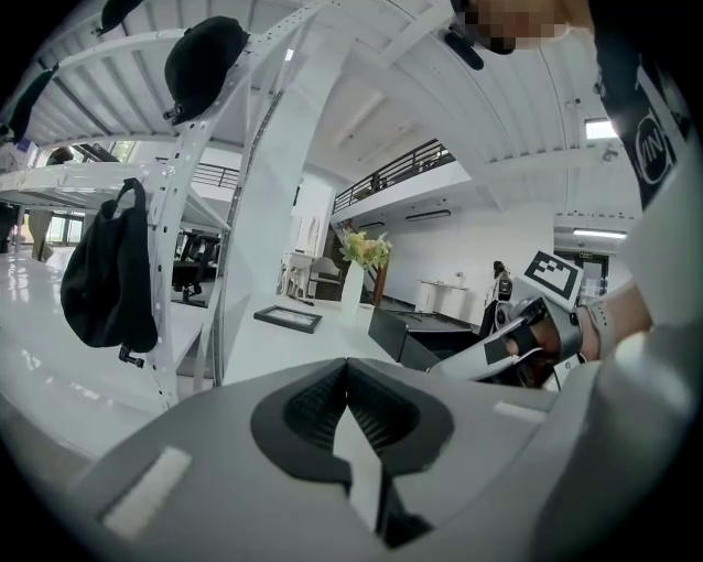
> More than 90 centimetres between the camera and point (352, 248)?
no
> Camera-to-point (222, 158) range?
316.0 centimetres
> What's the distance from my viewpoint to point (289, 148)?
59.8 centimetres
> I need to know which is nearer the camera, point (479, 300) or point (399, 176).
point (479, 300)
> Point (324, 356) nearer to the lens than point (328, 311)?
yes
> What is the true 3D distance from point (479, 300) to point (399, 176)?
328.7 centimetres
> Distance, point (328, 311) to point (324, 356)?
32.1 centimetres
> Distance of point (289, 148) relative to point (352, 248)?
55.1 centimetres
